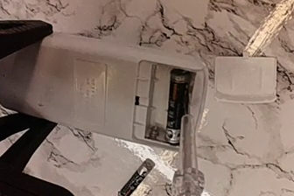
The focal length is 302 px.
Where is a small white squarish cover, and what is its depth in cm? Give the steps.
Location: (244, 78)
Opposite edges: (215, 78), (276, 80)
Span in the image = sqrt((276 - 215)^2 + (80 - 78)^2) = 61 px
True span: about 4.9 cm
Depth = focal length * true span / span in the image = 302 * 4.9 / 61 = 24.3 cm
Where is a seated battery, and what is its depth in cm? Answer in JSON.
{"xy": [178, 104], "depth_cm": 15.6}
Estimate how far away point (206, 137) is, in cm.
24.8
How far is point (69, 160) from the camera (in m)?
0.276
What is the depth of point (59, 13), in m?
0.255
